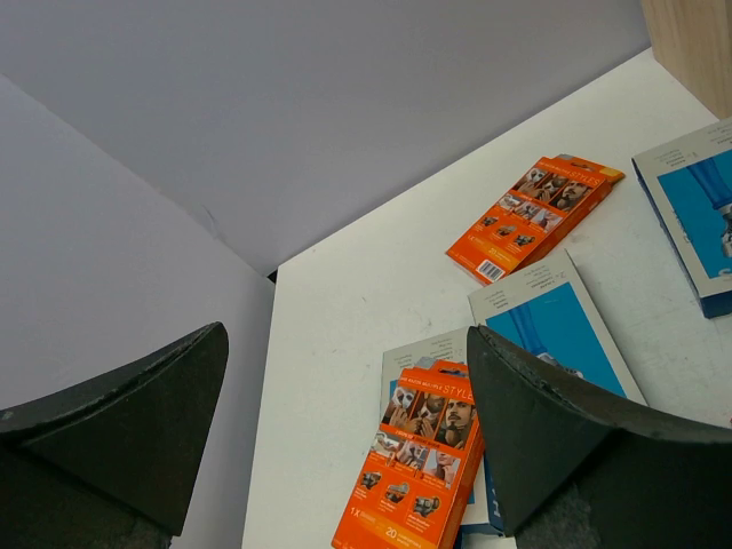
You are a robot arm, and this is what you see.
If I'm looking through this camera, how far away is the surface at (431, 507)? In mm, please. About 358 mm.
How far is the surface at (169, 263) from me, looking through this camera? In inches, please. Somewhere near 27.3 in.
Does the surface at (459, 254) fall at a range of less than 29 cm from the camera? no
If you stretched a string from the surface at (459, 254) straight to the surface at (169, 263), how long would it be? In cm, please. approx 44.0 cm
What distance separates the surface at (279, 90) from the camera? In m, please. Its depth is about 0.628 m.
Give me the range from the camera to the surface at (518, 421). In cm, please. Its depth is about 9.9 cm.
